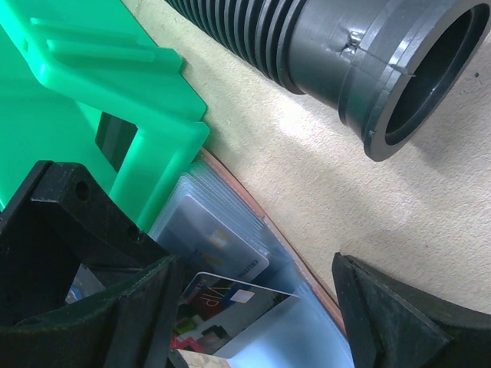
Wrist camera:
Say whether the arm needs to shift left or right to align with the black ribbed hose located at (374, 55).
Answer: right
